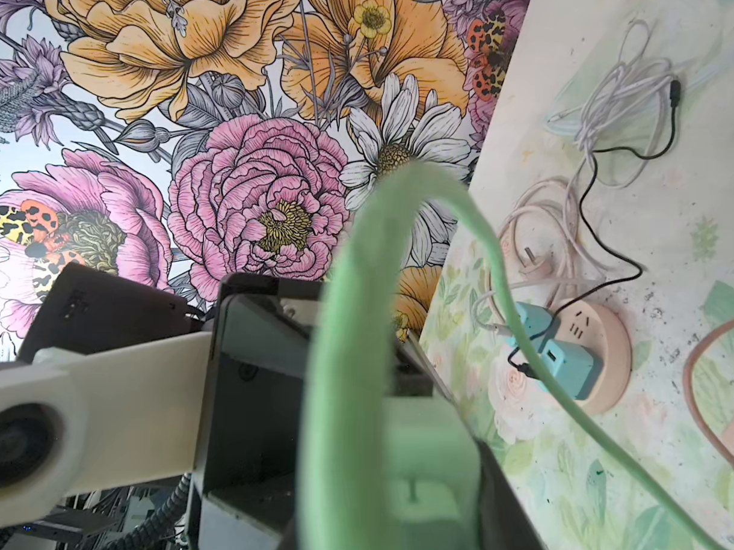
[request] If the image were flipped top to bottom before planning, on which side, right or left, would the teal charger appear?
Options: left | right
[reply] right
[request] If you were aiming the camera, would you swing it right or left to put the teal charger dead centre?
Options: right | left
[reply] right
